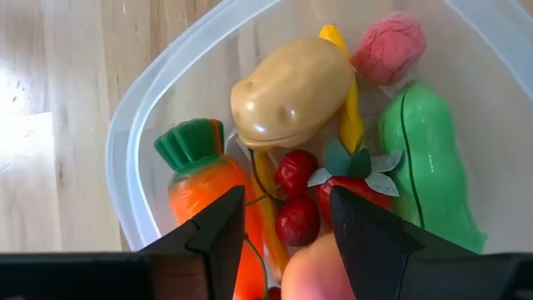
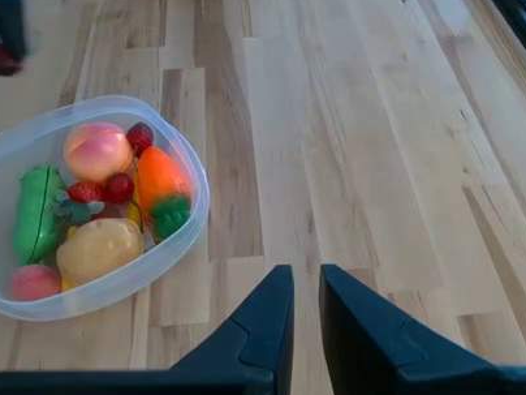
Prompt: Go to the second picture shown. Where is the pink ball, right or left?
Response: left

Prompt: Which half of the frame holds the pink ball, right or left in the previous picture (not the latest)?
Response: right

